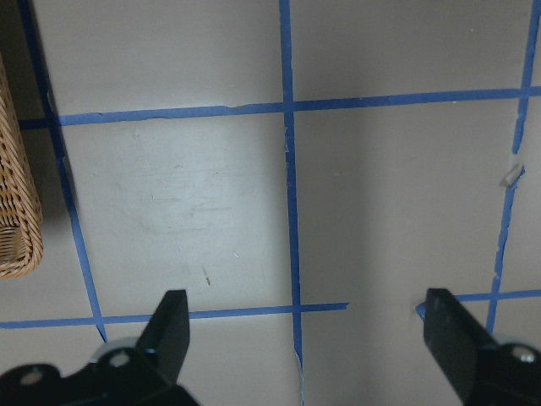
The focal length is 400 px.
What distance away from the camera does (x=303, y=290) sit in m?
0.467

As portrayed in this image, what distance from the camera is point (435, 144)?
1.358 ft

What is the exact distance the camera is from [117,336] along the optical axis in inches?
18.97

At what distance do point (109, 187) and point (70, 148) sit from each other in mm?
54

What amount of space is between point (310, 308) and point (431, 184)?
0.199m

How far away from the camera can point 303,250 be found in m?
0.450

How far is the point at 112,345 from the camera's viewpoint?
0.461m

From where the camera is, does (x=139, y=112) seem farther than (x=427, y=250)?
No

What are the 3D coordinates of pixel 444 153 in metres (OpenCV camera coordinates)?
(0.176, -0.051, 0.417)

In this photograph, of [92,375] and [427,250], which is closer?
[92,375]

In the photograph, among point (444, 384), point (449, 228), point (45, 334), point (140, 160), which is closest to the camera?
point (140, 160)

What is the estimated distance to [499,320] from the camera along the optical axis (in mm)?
488

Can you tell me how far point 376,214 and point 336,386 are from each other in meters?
0.241

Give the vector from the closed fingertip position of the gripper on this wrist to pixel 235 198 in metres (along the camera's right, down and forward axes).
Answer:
(-0.057, -0.042, 0.268)

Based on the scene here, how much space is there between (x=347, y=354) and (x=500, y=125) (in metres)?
0.321

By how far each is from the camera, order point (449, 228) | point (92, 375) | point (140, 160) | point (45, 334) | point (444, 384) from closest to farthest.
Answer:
1. point (92, 375)
2. point (140, 160)
3. point (449, 228)
4. point (45, 334)
5. point (444, 384)

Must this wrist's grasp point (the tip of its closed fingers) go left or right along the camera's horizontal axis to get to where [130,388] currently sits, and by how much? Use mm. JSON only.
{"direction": "left", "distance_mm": 43}

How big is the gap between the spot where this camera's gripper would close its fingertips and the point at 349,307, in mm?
338

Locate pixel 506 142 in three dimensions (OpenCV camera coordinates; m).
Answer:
(0.241, -0.062, 0.415)

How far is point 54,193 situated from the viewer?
42.0cm

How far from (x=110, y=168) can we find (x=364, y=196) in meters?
0.272

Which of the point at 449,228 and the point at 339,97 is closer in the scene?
the point at 339,97

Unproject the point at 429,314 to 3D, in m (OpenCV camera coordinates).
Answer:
(0.054, 0.040, 0.139)

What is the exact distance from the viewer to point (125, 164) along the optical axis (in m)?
0.412

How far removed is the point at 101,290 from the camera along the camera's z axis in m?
0.460

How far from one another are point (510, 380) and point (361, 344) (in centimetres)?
43.2

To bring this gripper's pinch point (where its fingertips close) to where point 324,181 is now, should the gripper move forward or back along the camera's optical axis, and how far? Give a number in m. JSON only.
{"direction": "forward", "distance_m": 0.265}
